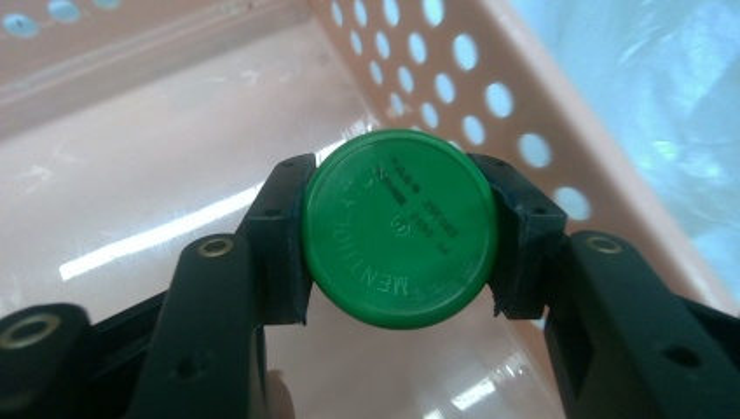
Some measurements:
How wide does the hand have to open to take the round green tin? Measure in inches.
approximately 1.7 in

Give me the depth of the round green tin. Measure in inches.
approximately 3.3 in

